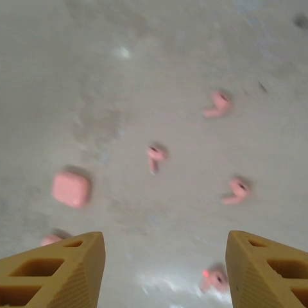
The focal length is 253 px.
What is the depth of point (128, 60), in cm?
33.8
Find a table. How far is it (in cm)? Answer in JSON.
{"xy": [153, 52], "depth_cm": 32.1}
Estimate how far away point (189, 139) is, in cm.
29.2
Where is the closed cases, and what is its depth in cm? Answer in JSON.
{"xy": [70, 187], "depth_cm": 34.7}
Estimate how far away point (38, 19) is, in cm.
42.9
